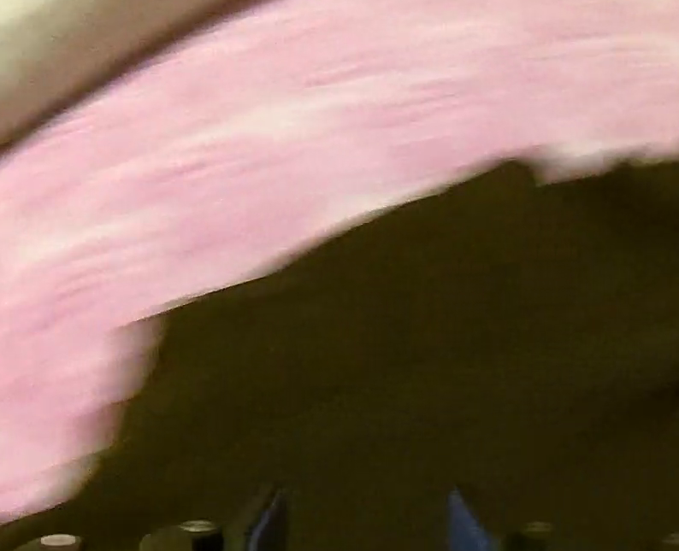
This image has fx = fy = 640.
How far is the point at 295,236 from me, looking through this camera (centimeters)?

35.0 cm.

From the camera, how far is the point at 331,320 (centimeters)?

Its depth is about 27.3 cm.

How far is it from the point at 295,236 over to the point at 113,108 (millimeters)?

The distance is about 230 mm.

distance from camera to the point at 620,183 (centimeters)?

Depth: 29.3 cm.

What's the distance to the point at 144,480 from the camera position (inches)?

9.2 in.

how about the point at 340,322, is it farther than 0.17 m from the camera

Yes

